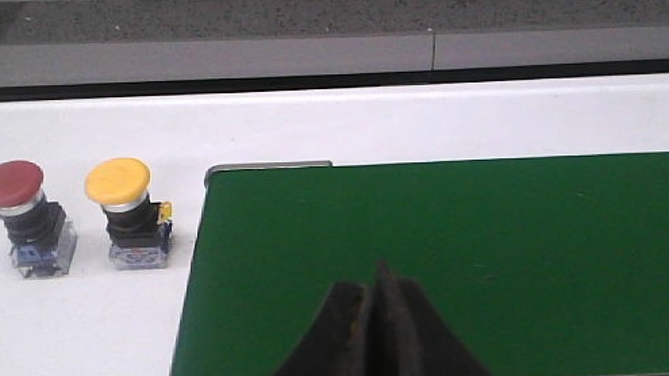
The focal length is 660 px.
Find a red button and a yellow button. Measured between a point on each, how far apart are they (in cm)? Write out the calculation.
Red button: at (11, 184), depth ≈ 40.0 cm
Yellow button: at (116, 181), depth ≈ 40.2 cm
Gap across the image ≈ 6.2 cm
Depth gap = 40.2 − 40.0 = 0.2 cm
Distance = √(gap across the image² + depth gap²) = √(6.2² + 0.2²) = 6.2 cm
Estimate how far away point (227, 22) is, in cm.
53.5
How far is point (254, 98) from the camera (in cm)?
57.7
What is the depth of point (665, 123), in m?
0.544
